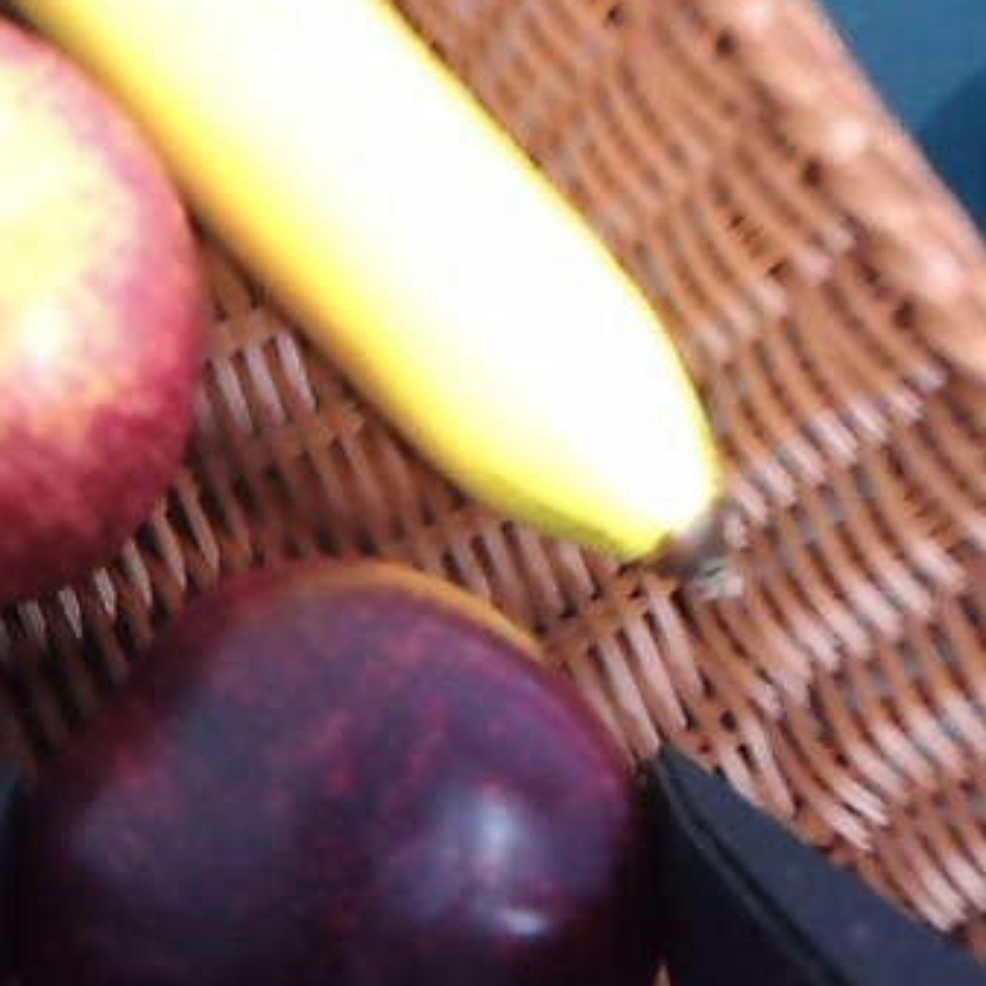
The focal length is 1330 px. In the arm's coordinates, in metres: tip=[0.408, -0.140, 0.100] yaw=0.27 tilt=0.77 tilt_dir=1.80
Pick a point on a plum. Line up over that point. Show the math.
Plum: at (335, 873)
Going straight down, the gripper lands at: (351, 795)
Error right in the image ≈ -0.002 m
Error up in the image ≈ -0.009 m
Image right, in the arm's axes = (cos(yaw), sin(yaw)) = (cos(0.27), sin(0.27)) = (0.964, 0.267)
Image up, in the arm's axes = (-sin(yaw), cos(yaw)) = (-0.267, 0.964)
Move = error right · image right + error up · image up = -0.002 · (0.964, 0.267) + (-0.009) · (-0.267, 0.964) = (0.000, -0.009) m
Goal = tip + move = (0.408, -0.140) + (0.000, -0.009) = (0.408, -0.149) m
Distance to move = √(0.000² + (-0.009)²) = 0.009 m
Lined up already (within 0.02 m)? 0.009 < 0.02, so yes
